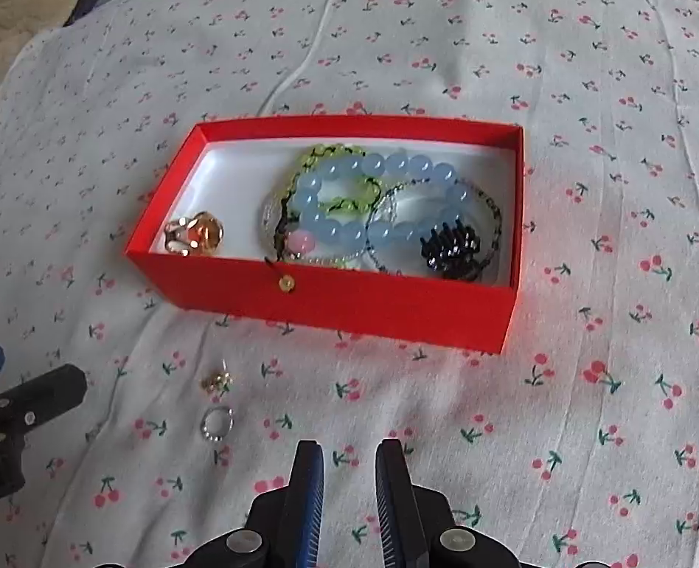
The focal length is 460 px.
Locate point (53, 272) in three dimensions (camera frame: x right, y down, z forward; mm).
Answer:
(-207, -14, 271)

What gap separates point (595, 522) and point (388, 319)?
0.408ft

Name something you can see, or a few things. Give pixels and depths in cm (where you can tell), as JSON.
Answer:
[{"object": "red box", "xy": [348, 303], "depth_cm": 19.1}, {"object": "green bead bracelet", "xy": [318, 156]}, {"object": "black clip", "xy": [447, 247], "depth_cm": 17.7}, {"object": "blue bead bracelet", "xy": [408, 164]}, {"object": "silver hoop", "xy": [216, 423]}, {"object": "gold flower clip", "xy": [194, 233], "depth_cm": 20.3}]

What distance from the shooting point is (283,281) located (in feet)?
0.580

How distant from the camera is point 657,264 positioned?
20.1 centimetres

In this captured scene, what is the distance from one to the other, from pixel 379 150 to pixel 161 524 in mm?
211

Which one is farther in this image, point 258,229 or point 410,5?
point 410,5

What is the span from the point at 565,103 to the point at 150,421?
1.073 feet

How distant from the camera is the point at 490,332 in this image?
0.182m

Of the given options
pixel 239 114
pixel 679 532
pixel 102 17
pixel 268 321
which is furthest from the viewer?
pixel 102 17

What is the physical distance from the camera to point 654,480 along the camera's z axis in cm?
14.7

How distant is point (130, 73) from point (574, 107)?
1.390 ft

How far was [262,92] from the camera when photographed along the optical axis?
0.326 meters

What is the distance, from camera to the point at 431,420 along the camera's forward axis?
18.4cm

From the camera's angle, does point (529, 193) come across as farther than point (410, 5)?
No

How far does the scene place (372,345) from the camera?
0.687 ft

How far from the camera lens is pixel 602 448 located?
160 millimetres

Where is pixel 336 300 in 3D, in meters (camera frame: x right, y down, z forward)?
(-0.005, 0.007, 0.192)
